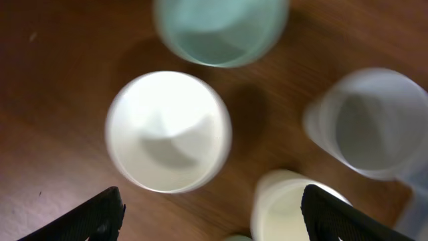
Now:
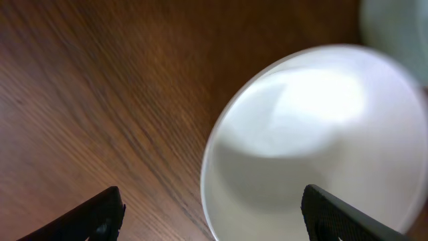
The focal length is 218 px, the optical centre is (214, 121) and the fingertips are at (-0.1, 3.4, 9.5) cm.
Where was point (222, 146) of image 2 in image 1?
[145, 140]
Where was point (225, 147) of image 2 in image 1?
[147, 140]
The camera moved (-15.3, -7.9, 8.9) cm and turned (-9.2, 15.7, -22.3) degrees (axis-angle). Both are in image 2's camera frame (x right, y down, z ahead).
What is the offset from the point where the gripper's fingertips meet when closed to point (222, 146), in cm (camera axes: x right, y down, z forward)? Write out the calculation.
Same point in image 1: (145, 140)
Lens distortion: small
Without the rotation = (145, 140) rotated by (9.2, -15.7, 22.3) degrees = (76, 61)
Shift in x = 76 - 222 = -146 px
Pixels from centre = 76 - 214 = -138 px
Depth = (focal length * move right - pixels from centre * move ahead) / shift = (218 * (-15.3) - (-138) * 8.9) / (-146) = (-3335.4 - (-1228.2)) / (-146) = -2107.2 / (-146) = 14.4 cm
Right of the camera = (x - centre x) * depth / focal length = (222 - 214) * 14.4 / 218 = 0.5 cm
Down from the camera = (y - centre y) * depth / focal length = (146 - 121) * 14.4 / 218 = 1.7 cm
From the fingertips = (right, down, depth) - fingertips = (0.5, 1.7, 14.4) - (-0.1, 3.4, 9.5) = (0.6, -1.7, 4.9) cm
Would the fingertips close on that exact spot? no
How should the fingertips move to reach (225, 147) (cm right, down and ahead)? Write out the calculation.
Same point in image 1: (147, 140)
Lens distortion: small
Without the rotation = (147, 140) rotated by (9.2, -15.7, 22.3) degrees = (79, 62)
Shift in x = 79 - 225 = -146 px
Pixels from centre = 79 - 214 = -135 px
Depth = (focal length * move right - pixels from centre * move ahead) / shift = (218 * (-15.3) - (-135) * 8.9) / (-146) = (-3335.4 - (-1201.5)) / (-146) = -2133.9 / (-146) = 14.6 cm
Right of the camera = (x - centre x) * depth / focal length = (225 - 214) * 14.6 / 218 = 0.7 cm
Down from the camera = (y - centre y) * depth / focal length = (147 - 121) * 14.6 / 218 = 1.7 cm
From the fingertips = (right, down, depth) - fingertips = (0.7, 1.7, 14.6) - (-0.1, 3.4, 9.5) = (0.8, -1.7, 5.1) cm
Would the fingertips close on that exact spot? no
